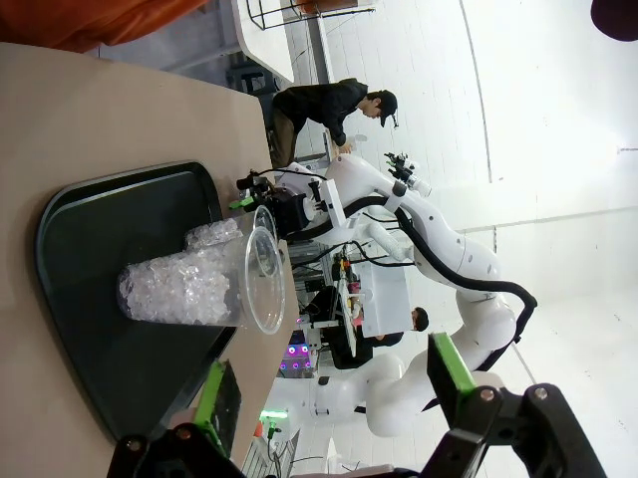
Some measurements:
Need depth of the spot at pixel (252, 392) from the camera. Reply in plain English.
The spot at pixel (252, 392) appears at a camera distance of 62.0 centimeters.
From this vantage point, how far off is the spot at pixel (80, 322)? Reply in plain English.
The spot at pixel (80, 322) appears at a camera distance of 25.2 centimeters.
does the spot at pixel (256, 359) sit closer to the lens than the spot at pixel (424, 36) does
Yes
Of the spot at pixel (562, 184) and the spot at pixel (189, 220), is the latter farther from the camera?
No
